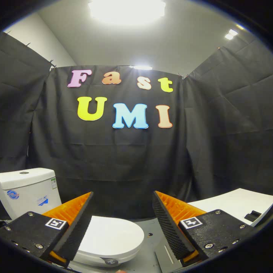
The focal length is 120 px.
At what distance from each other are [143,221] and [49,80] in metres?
2.414

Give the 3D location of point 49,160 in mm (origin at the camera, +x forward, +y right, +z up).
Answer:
(1032, -912, -298)

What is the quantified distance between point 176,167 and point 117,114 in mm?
922

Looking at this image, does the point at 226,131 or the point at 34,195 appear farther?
the point at 226,131

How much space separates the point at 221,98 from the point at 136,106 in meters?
0.918

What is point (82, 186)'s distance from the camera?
1.099 m

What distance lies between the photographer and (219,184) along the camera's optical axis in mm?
745

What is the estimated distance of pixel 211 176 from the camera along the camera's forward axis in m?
0.856

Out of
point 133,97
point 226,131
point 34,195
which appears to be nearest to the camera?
point 34,195

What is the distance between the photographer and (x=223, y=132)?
32.01 inches

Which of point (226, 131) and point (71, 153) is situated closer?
point (226, 131)

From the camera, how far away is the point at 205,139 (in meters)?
1.024

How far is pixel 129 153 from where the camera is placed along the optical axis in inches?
49.37

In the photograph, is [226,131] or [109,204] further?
[109,204]

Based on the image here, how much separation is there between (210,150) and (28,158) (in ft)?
6.199

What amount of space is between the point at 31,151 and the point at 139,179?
4.195 ft

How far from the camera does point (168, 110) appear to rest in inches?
55.22

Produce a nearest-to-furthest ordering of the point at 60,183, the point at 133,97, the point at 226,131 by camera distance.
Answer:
the point at 226,131, the point at 60,183, the point at 133,97

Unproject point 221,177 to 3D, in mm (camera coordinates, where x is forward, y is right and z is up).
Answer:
(740, 694, -368)

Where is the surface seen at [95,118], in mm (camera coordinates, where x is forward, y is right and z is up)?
(1242, -436, 227)

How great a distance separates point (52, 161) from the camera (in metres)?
1.044

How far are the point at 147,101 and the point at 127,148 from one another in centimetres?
66.7

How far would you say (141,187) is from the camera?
1.222 metres
